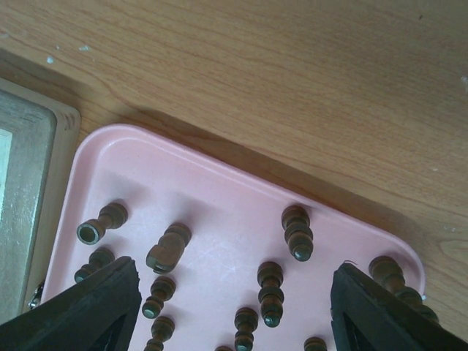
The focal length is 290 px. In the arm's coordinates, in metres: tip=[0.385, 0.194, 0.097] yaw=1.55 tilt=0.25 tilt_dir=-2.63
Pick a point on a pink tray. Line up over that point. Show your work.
Pink tray: at (168, 183)
Spot straight below the gripper: (255, 199)
Offset right in the image ≈ -0.054 m
Offset up in the image ≈ 0.008 m
Image right, in the arm's axes = (cos(yaw), sin(yaw)) = (cos(1.55), sin(1.55)) = (0.021, 1.000)
Image up, in the arm's axes = (-sin(yaw), cos(yaw)) = (-1.000, 0.021)
Move = offset right × image right + offset up × image up = -0.054 × (0.021, 1.000) + 0.008 × (-1.000, 0.021) = (-0.009, -0.054) m
Target = tip + move = (0.385, 0.194) + (-0.009, -0.054) = (0.376, 0.140) m
Length of the move = √((-0.009)² + (-0.054)²) = 0.055 m
Lined up to begin with (within 0.02 m)? 0.055 ≥ 0.02, so no
